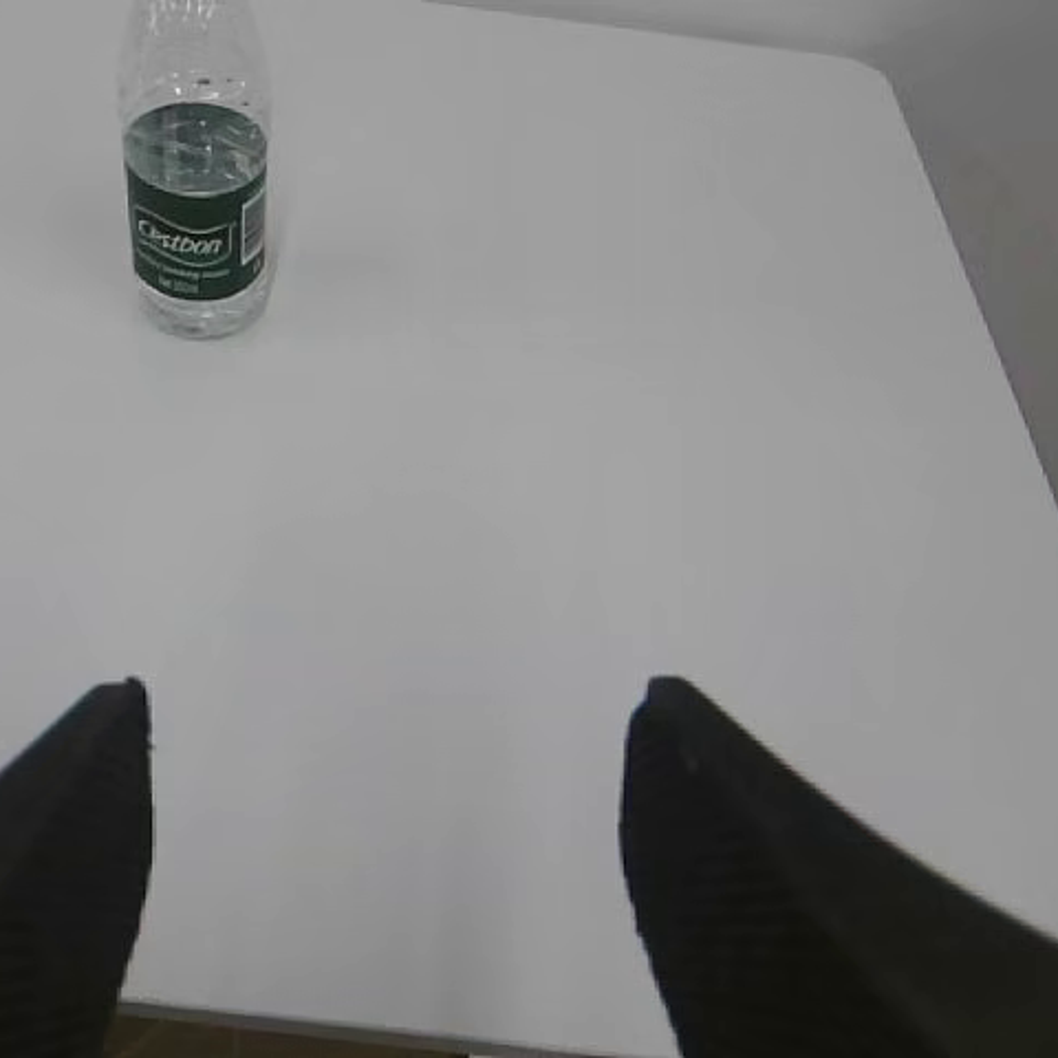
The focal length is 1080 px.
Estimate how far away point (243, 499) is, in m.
0.425
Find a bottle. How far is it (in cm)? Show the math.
Location: (192, 87)
Edge pixels: (126, 169), (265, 169)
Apparent size = 265 - 126 = 139 px
Actual size ~ 5.3 cm
Distance from the camera = focal length * actual size / apparent size = 1080 * 5.3 / 139 = 41.2 cm
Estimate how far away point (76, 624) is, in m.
0.382
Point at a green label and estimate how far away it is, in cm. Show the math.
Location: (197, 243)
Edge pixels: (133, 233), (263, 238)
Apparent size = sqrt((263 - 133)**2 + (238 - 233)**2) = 130 px
Actual size ~ 5.3 cm
Distance from the camera = focal length * actual size / apparent size = 1080 * 5.3 / 130 = 44.0 cm
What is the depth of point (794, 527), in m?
0.451
